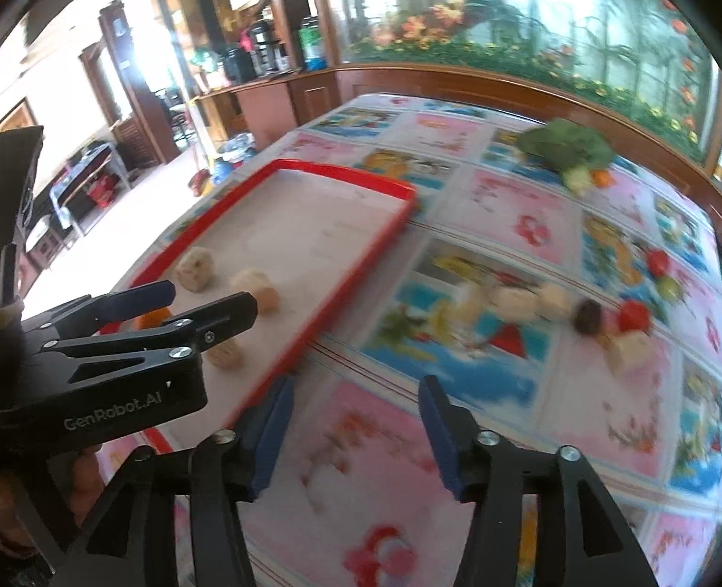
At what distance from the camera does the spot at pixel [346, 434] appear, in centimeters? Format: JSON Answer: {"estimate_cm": 16.4}
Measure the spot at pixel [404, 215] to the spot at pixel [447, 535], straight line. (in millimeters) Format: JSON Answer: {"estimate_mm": 238}
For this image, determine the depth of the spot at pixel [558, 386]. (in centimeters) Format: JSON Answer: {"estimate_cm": 16.0}
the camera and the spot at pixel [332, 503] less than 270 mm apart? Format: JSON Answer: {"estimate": true}
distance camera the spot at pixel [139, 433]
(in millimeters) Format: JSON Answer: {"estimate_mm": 167}
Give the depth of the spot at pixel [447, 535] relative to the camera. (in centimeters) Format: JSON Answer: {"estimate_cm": 11.7}
